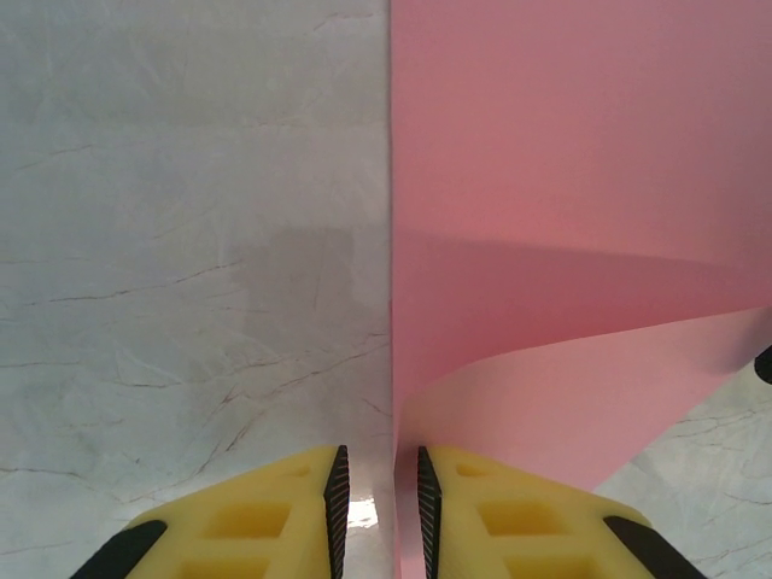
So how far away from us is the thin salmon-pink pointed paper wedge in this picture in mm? 131 mm
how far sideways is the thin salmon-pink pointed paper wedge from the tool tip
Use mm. 56 mm right
